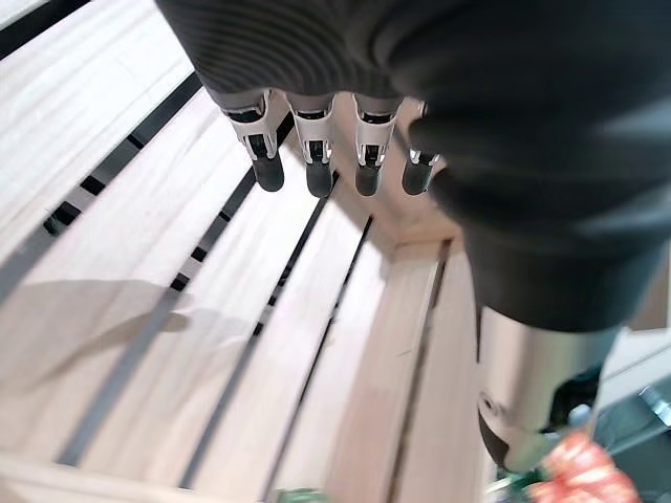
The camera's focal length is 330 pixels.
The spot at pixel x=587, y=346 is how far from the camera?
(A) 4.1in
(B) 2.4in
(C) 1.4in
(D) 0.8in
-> (B)
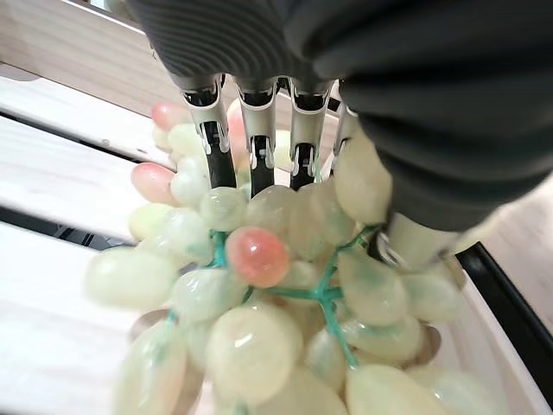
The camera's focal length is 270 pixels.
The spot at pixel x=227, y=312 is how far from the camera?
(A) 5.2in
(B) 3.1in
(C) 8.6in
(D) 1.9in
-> (B)
